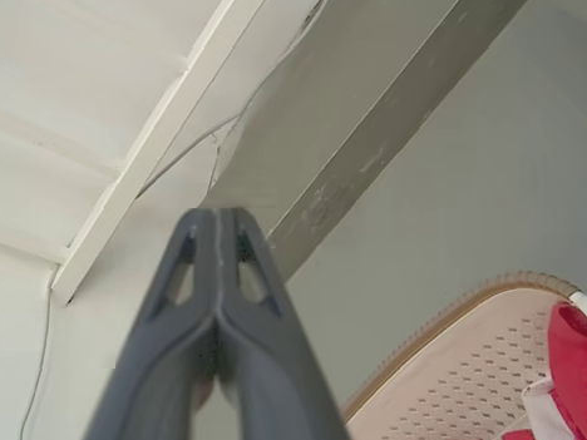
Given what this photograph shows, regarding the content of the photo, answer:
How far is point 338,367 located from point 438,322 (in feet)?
1.002

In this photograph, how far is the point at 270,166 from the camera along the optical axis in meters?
0.907

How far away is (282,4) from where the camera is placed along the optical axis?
98.4 cm

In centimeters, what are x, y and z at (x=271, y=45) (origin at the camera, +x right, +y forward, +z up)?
(-3.7, 102.4, 29.2)

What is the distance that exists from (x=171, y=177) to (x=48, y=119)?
0.243m

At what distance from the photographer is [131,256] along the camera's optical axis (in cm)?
106.8

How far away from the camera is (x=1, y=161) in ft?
3.109

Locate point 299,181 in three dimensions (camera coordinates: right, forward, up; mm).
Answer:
(6, 825, 51)

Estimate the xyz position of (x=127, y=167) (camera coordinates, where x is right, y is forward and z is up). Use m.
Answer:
(-0.243, 0.875, 0.075)

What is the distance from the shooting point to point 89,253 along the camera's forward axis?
3.105ft

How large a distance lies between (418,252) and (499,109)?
0.175m

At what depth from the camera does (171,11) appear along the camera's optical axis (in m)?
0.992

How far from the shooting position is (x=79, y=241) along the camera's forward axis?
0.932 metres

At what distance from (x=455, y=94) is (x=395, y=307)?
25.9 cm

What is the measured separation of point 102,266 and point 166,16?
442mm

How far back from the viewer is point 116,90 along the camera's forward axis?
1.031 metres

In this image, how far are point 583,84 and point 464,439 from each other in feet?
1.122

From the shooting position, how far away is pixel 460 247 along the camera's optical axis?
66.4cm
